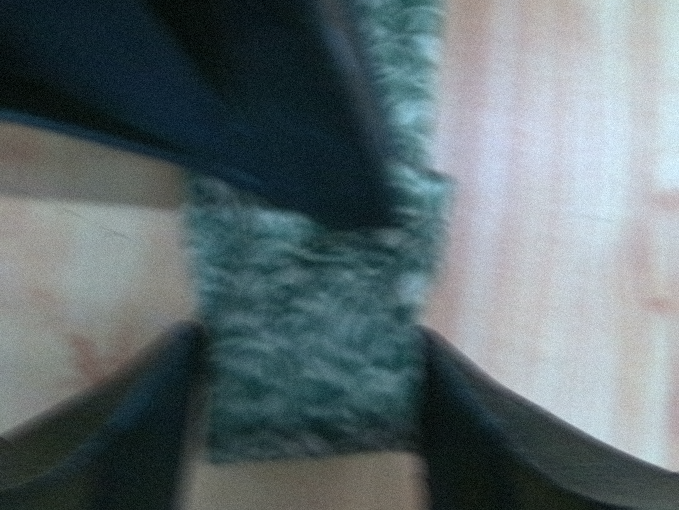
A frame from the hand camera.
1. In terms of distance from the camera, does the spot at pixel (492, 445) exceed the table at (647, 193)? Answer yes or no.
no
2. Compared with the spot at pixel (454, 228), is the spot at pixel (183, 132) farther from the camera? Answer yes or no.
no
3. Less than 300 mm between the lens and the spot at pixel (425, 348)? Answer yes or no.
yes
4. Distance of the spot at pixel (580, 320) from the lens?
about 161 mm
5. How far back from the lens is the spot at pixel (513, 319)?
about 159 mm
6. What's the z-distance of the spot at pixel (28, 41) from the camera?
about 100 mm
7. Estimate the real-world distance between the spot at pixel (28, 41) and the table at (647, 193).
about 136 mm
